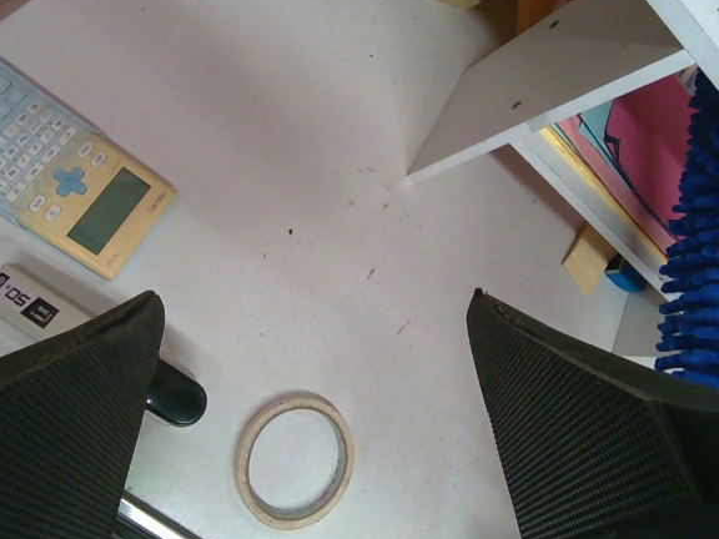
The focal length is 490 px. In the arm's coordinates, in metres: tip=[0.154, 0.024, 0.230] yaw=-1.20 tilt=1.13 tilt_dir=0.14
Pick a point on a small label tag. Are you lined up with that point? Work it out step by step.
Small label tag: pixel (26, 301)
Going straight down, the gripper lands at: (175, 324)
Gap right in the image ≈ -0.091 m
Gap up in the image ≈ 0.010 m
Image right, in the arm's axes = (cos(yaw), sin(yaw)) = (cos(-1.20), sin(-1.20)) = (0.362, -0.932)
Image up, in the arm's axes = (-sin(yaw), cos(yaw)) = (0.932, 0.362)
Move = gap right × image right + gap up × image up = -0.091 × (0.362, -0.932) + 0.010 × (0.932, 0.362) = (-0.024, 0.088) m
New position = tip + move = (0.154, 0.024) + (-0.024, 0.088) = (0.130, 0.112) m
Length of the move = √((-0.024)² + 0.088²) = 0.091 m
Lined up (within 0.02 m)? 0.091 ≥ 0.02, so no
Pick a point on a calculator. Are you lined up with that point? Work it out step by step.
Calculator: pixel (45, 157)
Going straight down, the gripper lands at: (175, 324)
Gap right in the image ≈ -0.092 m
Gap up in the image ≈ 0.103 m
Image right, in the arm's axes = (cos(yaw), sin(yaw)) = (cos(-1.20), sin(-1.20)) = (0.362, -0.932)
Image up, in the arm's axes = (-sin(yaw), cos(yaw)) = (0.932, 0.362)
Move = gap right × image right + gap up × image up = -0.092 × (0.362, -0.932) + 0.103 × (0.932, 0.362) = (0.063, 0.123) m
New position = tip + move = (0.154, 0.024) + (0.063, 0.123) = (0.217, 0.147) m
Length of the move = √(0.063² + 0.123²) = 0.138 m
Lined up (within 0.02 m)? 0.138 ≥ 0.02, so no
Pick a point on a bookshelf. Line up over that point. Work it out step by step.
Bookshelf: pixel (569, 70)
Going straight down, the gripper lands at: (175, 324)
Gap right in the image ≈ 0.222 m
Gap up in the image ≈ 0.170 m
Image right, in the arm's axes = (cos(yaw), sin(yaw)) = (cos(-1.20), sin(-1.20)) = (0.362, -0.932)
Image up, in the arm's axes = (-sin(yaw), cos(yaw)) = (0.932, 0.362)
Move = gap right × image right + gap up × image up = 0.222 × (0.362, -0.932) + 0.170 × (0.932, 0.362) = (0.239, -0.145) m
New position = tip + move = (0.154, 0.024) + (0.239, -0.145) = (0.393, -0.121) m
Length of the move = √(0.239² + (-0.145)²) = 0.280 m
Lined up already (within 0.02 m)? 0.280 ≥ 0.02, so no
